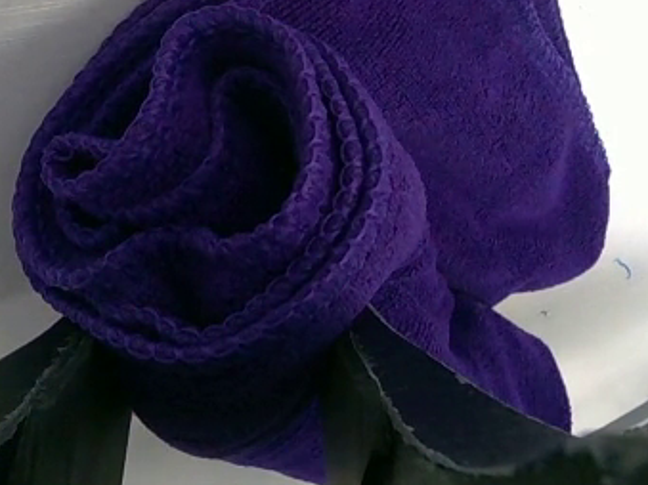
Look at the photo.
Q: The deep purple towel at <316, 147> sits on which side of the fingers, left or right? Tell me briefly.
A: To center on the deep purple towel at <316, 147>, the arm must translate right.
